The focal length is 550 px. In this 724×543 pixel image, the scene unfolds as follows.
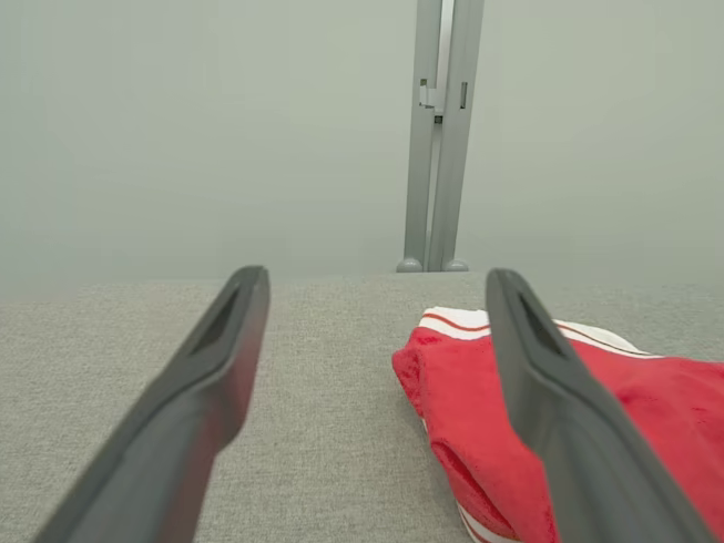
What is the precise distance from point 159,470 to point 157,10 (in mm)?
699

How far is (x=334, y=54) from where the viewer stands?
0.68 meters

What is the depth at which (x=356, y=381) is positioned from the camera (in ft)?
1.11

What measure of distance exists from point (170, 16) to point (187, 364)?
67.8cm

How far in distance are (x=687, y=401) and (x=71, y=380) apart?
343 millimetres

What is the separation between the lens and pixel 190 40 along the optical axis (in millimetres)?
654

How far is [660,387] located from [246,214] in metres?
0.61

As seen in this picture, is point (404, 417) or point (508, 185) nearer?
point (404, 417)

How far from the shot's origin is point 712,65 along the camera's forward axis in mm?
722

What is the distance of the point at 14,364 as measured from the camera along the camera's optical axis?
35.3cm

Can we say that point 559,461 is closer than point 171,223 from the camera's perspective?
Yes

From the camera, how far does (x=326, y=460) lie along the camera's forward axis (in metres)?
0.28

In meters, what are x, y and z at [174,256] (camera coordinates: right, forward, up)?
(-0.271, 0.778, 0.023)

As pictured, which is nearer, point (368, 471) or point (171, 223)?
point (368, 471)

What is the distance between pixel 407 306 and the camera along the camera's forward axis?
1.409 ft

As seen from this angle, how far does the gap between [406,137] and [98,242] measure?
456 millimetres

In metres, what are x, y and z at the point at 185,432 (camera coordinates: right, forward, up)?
(-0.023, 0.071, -0.021)

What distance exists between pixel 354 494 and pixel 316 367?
0.10m

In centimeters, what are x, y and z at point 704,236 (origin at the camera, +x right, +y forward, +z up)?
(53.6, 83.8, 5.5)

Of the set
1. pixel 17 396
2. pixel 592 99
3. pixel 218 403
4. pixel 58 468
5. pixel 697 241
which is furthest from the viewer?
pixel 697 241

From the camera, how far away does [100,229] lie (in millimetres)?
748

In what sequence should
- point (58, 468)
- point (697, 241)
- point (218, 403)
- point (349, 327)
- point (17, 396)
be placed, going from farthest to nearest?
point (697, 241)
point (349, 327)
point (17, 396)
point (58, 468)
point (218, 403)

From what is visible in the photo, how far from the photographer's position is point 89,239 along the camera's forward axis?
75.4cm
